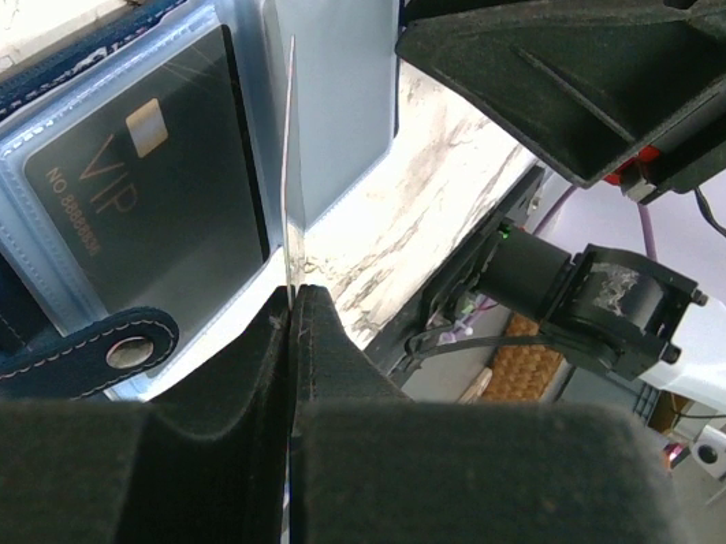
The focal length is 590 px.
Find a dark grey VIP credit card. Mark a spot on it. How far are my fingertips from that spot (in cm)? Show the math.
Where the fingertips would meet: pixel (296, 297), depth ≈ 14.9 cm
Dark grey VIP credit card: pixel (140, 178), depth ≈ 12.5 cm
Forward = object depth - fingertip depth = 12.5 - 14.9 = -2.4 cm
Right of the fingertips ≈ -3.2 cm
Down from the fingertips ≈ -2.8 cm
Distance = sqrt(forward^2 + right^2 + down^2) = sqrt((-2.4)^2 + (-3.2)^2 + (-2.8)^2) = 4.9 cm
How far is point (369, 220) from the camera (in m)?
0.274
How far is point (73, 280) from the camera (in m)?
0.122
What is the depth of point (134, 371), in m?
0.113
